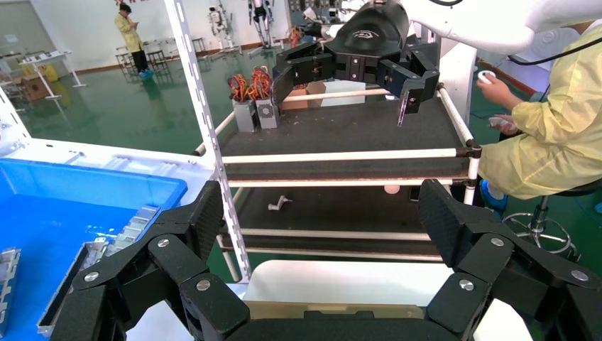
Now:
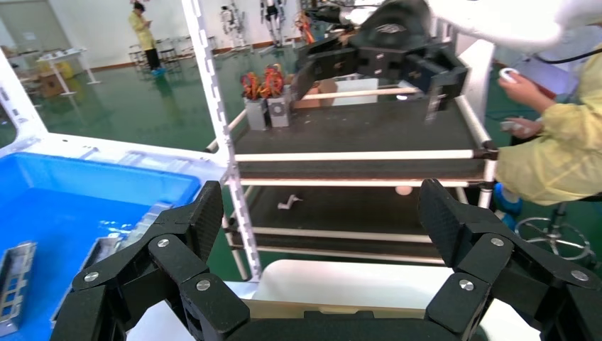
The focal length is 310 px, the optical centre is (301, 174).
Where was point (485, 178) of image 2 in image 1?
[470, 176]
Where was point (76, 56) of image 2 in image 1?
[60, 59]
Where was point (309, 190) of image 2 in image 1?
[298, 190]
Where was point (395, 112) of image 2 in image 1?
[382, 112]
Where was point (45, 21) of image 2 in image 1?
[27, 23]
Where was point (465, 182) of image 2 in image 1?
[450, 180]
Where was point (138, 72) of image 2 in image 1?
[125, 74]
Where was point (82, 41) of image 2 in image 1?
[67, 43]
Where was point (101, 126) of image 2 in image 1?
[88, 129]
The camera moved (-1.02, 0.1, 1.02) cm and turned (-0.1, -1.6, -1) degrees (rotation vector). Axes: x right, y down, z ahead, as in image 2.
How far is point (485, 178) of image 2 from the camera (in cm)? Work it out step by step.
Match in image 1: (470, 176)
Lens distortion: small
With the camera's turn undone = (470, 176) rotated by (0.1, 1.6, 1) degrees = (481, 179)
Disparity in x = 481 − 485 = -4 px, too small to triangulate
Depth ≈ 100.3 cm
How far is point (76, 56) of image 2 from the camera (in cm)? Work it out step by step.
Match in image 1: (60, 59)
Lens distortion: small
With the camera's turn undone = (60, 59) rotated by (0.1, 1.6, 1) degrees = (75, 57)
Disparity in x = 75 − 76 = -1 px, too small to triangulate
Depth ≈ 532.1 cm
